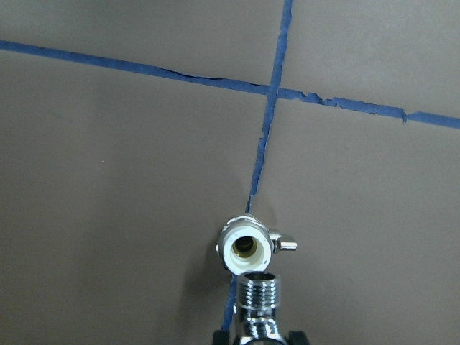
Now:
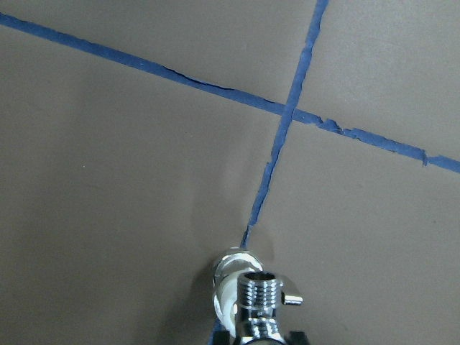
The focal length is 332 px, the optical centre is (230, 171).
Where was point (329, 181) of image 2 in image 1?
[318, 148]
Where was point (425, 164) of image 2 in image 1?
[405, 121]
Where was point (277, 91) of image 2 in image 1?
[261, 75]
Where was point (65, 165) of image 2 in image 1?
[87, 162]
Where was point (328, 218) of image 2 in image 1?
[322, 181]
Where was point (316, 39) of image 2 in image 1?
[290, 25]
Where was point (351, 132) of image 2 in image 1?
[332, 101]
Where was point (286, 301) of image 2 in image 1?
[282, 247]
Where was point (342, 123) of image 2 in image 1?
[323, 95]
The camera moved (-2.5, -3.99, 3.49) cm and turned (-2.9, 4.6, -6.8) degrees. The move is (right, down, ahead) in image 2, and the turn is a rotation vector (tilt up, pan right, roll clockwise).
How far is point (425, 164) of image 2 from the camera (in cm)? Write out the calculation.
Same point in image 1: (405, 121)
Lens distortion: small
With the camera's turn undone = (405, 121) rotated by (2.9, -4.6, 6.8) degrees = (379, 125)
Shift in x = 379 - 425 = -46 px
Pixels from centre = 379 - 230 = 149 px
Depth = (focal length * move right - pixels from centre * move ahead) / shift = (332 * (-2.5) - 149 * 3.49) / (-46) = (-830 - 520.01) / (-46) = -1350.01 / (-46) = 29.3 cm
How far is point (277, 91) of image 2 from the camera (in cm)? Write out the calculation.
Same point in image 1: (261, 75)
Lens distortion: small
With the camera's turn undone = (261, 75) rotated by (2.9, -4.6, 6.8) degrees = (247, 60)
Shift in y = 60 - 91 = -31 px
Pixels from centre = 60 - 171 = -111 px
Depth = (focal length * move down - pixels from centre * move ahead) / shift = (332 * (-3.99) - (-111) * 3.49) / (-31) = (-1324.68 - (-387.39)) / (-31) = -937.29 / (-31) = 30.2 cm
